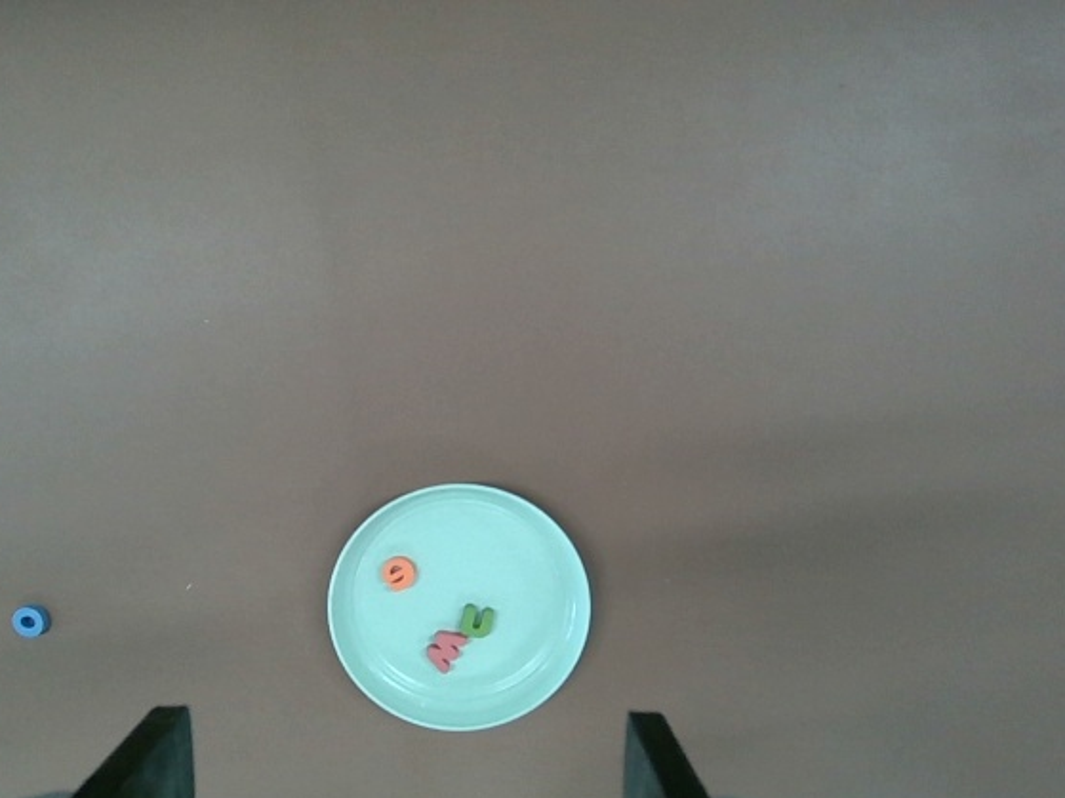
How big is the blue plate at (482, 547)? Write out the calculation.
Physical size ≈ 19.8 cm
Opposite edges: (328, 607), (589, 607)
Size in pixels = 589 - 328 = 261 px
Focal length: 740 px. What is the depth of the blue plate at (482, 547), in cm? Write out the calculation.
Distance from the camera = focal length * physical size / size in pixels = 740 * 19.8 / 261 = 56.1 cm
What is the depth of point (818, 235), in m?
0.53
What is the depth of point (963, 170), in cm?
51.9
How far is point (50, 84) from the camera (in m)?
0.51
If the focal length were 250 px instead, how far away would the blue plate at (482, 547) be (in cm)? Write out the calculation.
Distance from the camera = focal length * physical size / size in pixels = 250 * 19.8 / 261 = 19.0 cm
